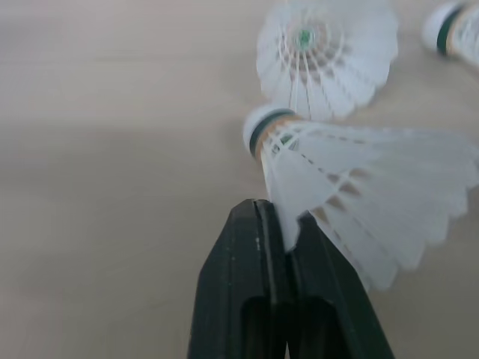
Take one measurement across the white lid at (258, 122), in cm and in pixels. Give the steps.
Real size ~ 2.2 cm
Opposite edges: (243, 138), (277, 104)
Size in the image = sqrt((277 - 243)**2 + (138 - 104)**2) = 48 px
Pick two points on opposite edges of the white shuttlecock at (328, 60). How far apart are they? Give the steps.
Real size ~ 7.9 cm
Opposite edges: (257, 60), (392, 60)
Size in the image = 392 - 257 = 135 px
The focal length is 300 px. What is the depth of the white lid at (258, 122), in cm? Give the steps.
Depth = focal length * real size / size in the image = 300 * 2.2 / 48 = 13.8 cm
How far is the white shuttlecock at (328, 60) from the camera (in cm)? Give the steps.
Depth = focal length * real size / size in the image = 300 * 7.9 / 135 = 17.6 cm
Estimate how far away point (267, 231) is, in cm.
6.9
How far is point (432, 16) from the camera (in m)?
0.191
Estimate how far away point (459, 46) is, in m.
0.179
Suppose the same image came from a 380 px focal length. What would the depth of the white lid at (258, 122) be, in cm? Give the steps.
Depth = focal length * real size / size in the image = 380 * 2.2 / 48 = 17.4 cm
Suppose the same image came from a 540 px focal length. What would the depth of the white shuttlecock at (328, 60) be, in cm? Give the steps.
Depth = focal length * real size / size in the image = 540 * 7.9 / 135 = 31.6 cm
